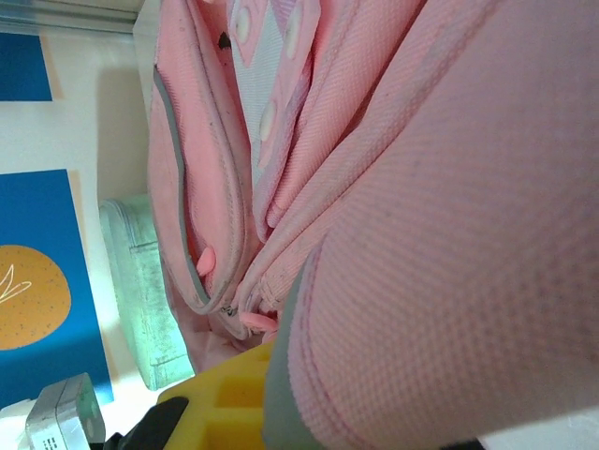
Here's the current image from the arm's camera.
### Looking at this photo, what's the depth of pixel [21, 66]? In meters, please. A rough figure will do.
0.56 meters.

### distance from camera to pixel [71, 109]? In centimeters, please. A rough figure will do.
60 centimeters.

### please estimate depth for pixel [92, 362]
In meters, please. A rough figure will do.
0.63 meters.

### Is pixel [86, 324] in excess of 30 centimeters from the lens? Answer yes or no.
Yes.

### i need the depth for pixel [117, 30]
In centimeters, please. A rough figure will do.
62 centimeters.

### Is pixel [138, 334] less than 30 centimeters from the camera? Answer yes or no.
No.

